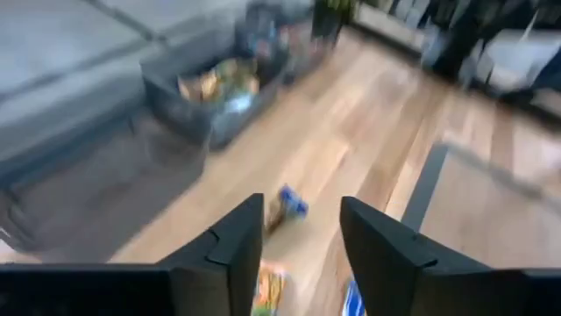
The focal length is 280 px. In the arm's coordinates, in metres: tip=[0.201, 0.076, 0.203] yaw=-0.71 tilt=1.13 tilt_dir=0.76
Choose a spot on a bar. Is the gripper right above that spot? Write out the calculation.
Bar: pixel (285, 206)
Spot straight below the gripper: below the image
Gap right in the image ≈ 0.032 m
Gap up in the image ≈ 0.139 m
Image right, in the arm's axes = (cos(yaw), sin(yaw)) = (cos(-0.71), sin(-0.71)) = (0.758, -0.652)
Image up, in the arm's axes = (-sin(yaw), cos(yaw)) = (0.652, 0.758)
Move = gap right × image right + gap up × image up = 0.032 × (0.758, -0.652) + 0.139 × (0.652, 0.758) = (0.115, 0.084) m
Target = tip + move = (0.201, 0.076) + (0.115, 0.084) = (0.316, 0.160) m
Length of the move = √(0.115² + 0.084²) = 0.142 m
Lined up (within 0.02 m)? 0.142 ≥ 0.02, so no
